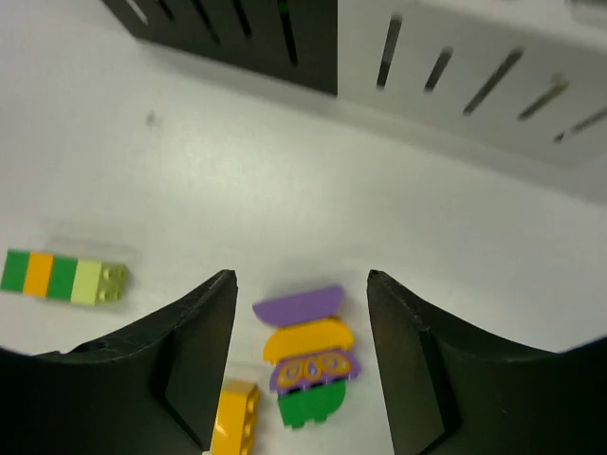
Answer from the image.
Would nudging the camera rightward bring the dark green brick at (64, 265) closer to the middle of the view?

no

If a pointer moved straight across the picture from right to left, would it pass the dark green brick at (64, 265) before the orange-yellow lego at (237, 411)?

no

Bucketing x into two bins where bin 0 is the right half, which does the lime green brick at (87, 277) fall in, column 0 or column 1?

column 1

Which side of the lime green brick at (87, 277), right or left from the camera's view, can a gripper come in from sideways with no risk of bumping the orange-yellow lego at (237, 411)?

left

